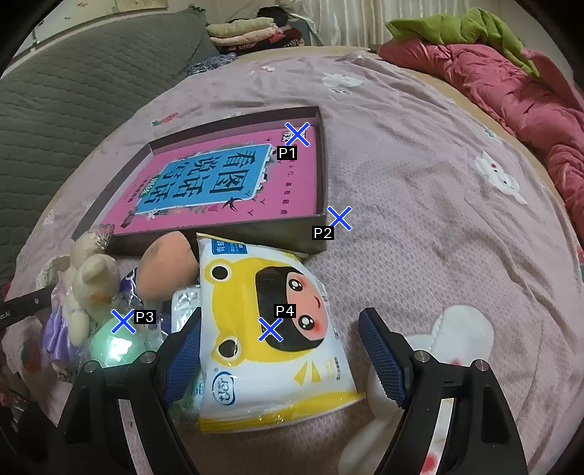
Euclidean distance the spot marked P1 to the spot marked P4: 0.259 m
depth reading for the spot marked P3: 0.111 m
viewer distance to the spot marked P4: 0.099 m
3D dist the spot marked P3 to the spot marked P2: 0.173 m
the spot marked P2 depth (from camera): 0.174 m
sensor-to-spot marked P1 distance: 0.272 m
